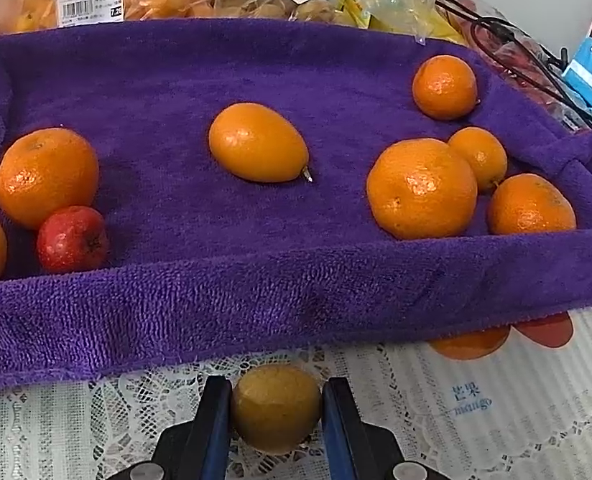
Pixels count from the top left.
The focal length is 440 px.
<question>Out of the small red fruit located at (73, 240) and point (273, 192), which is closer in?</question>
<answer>Checking the small red fruit located at (73, 240) against point (273, 192), the one with less depth is the small red fruit located at (73, 240).</answer>
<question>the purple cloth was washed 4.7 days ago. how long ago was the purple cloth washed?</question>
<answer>4.7 days ago</answer>
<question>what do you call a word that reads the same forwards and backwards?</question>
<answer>a palindrome</answer>
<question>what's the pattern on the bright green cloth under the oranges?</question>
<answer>the cloth is purple, and it's plain</answer>
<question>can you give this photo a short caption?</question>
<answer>gripper holding a fruit near a purple cloth</answer>
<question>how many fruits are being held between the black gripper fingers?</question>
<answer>there is one fruit between the gripper fingers.</answer>
